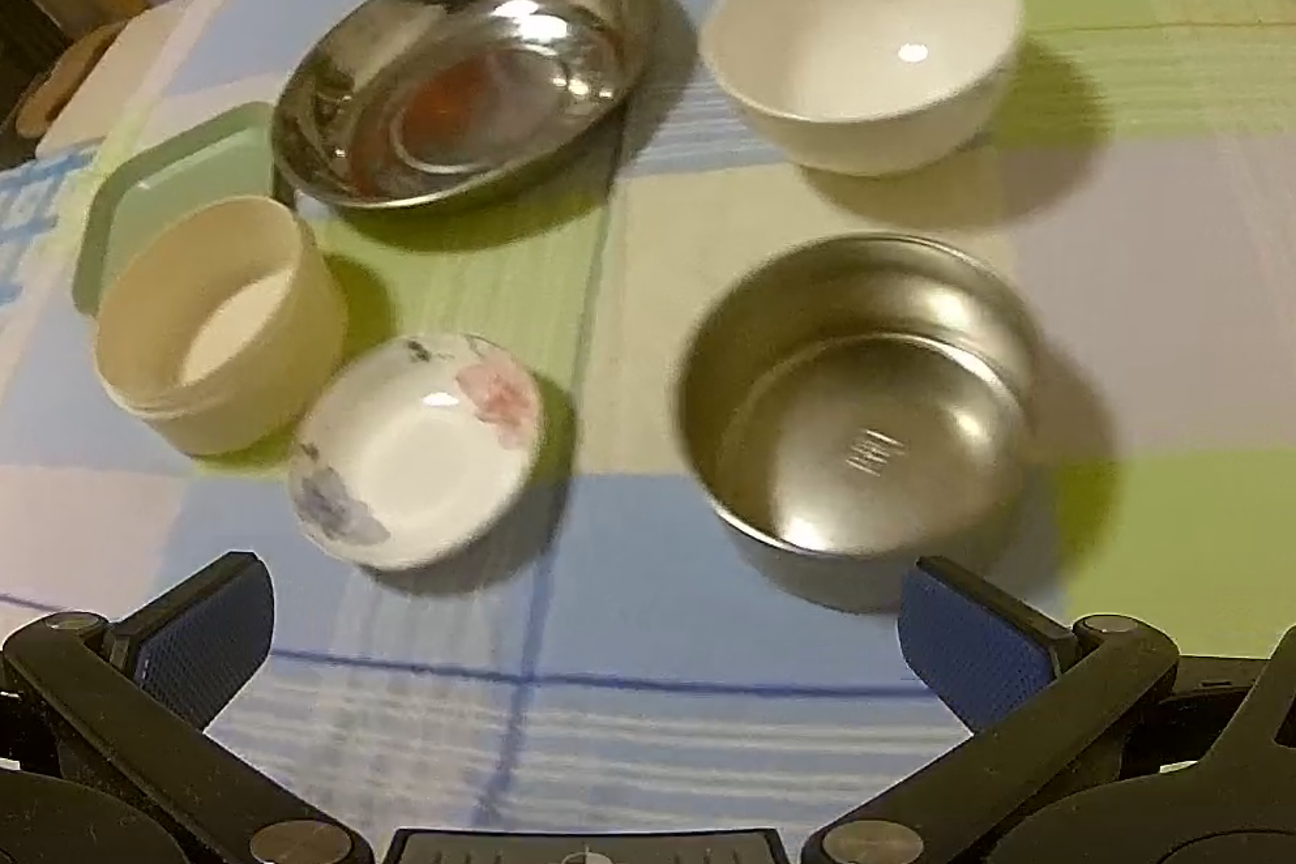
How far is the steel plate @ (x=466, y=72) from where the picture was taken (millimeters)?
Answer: 518 millimeters
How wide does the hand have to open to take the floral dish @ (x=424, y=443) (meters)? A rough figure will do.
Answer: 0.10 meters
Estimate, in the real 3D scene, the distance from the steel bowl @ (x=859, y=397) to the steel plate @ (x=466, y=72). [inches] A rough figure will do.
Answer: 12 inches
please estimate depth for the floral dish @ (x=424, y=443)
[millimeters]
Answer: 381 millimeters
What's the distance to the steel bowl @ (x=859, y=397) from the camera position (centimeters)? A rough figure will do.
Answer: 33 centimeters
